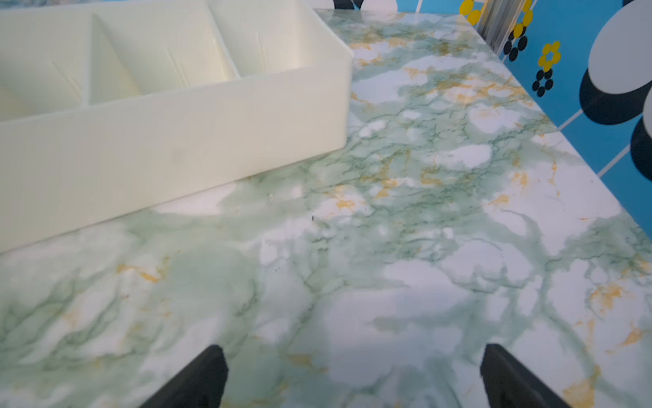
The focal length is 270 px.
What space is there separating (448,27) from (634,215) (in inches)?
12.50

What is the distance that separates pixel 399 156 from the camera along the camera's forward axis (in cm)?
22.3

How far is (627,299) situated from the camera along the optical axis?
0.157 m

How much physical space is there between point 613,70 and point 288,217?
361mm

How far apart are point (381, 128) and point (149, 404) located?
225mm

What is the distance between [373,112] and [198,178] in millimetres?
162

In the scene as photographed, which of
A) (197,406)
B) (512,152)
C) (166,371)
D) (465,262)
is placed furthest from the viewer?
(512,152)

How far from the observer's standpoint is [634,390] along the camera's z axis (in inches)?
5.09

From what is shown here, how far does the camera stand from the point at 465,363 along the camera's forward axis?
0.136 meters

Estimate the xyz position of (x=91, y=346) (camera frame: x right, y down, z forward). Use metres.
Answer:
(-0.112, 0.064, 0.138)

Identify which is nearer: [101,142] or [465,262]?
[101,142]

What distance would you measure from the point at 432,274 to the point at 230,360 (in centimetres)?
12.0

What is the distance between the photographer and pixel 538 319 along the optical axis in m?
0.149

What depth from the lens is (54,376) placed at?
0.430ft

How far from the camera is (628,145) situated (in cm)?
24.6

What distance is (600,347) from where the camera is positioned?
141 mm

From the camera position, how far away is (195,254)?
0.548 feet

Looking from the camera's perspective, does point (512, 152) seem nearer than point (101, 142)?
No

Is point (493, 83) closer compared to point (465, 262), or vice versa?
point (465, 262)

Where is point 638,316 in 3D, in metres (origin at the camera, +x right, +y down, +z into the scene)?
(0.194, 0.065, 0.151)

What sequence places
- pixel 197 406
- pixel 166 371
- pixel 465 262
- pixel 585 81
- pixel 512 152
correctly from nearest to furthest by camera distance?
1. pixel 197 406
2. pixel 166 371
3. pixel 465 262
4. pixel 512 152
5. pixel 585 81

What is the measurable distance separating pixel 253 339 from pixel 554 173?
263 mm

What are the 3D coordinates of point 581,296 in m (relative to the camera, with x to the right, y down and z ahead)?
(0.162, 0.055, 0.158)
